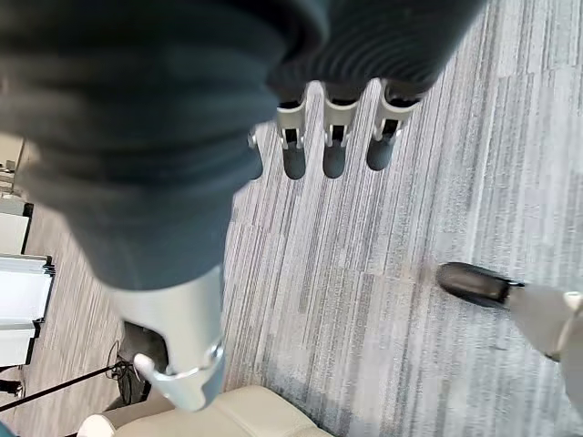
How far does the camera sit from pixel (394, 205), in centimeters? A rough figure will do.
That's 68 cm.

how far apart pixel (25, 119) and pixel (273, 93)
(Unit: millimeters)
Looks like 46 mm.

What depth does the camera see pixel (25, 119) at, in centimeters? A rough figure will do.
That's 5 cm.

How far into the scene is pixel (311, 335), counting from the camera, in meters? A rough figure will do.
Estimated at 0.77 m.

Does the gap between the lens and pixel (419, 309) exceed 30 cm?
Yes.

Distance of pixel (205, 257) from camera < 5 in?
Yes.

